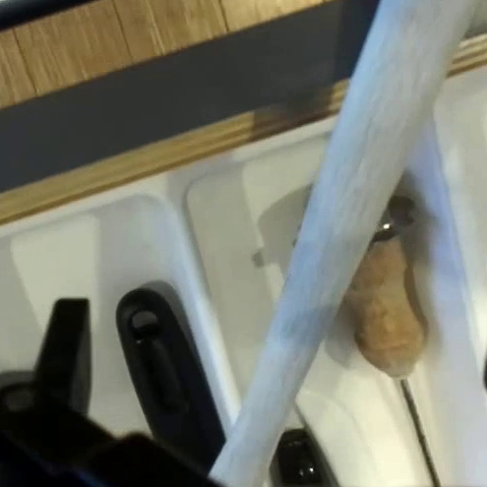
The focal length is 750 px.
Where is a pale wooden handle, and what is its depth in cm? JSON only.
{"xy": [377, 297], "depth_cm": 28.0}
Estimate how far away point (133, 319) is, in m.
0.297
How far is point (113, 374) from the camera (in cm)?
30.5
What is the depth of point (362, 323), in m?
0.289
